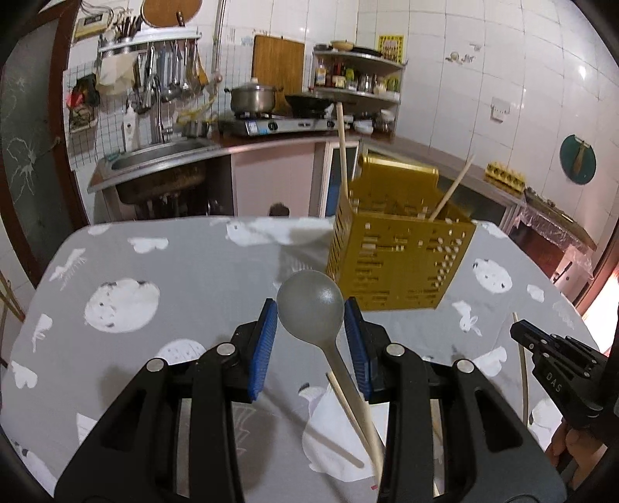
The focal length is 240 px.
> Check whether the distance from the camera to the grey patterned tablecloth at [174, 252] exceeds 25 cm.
Yes.
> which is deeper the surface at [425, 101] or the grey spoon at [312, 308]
The surface at [425, 101].
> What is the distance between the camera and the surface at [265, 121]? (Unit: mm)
~1027 mm.
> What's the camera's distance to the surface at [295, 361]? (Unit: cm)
~21.8 cm.
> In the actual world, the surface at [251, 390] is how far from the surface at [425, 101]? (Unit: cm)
~207.0 cm.
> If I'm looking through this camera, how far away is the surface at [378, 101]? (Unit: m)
~1.723 m.
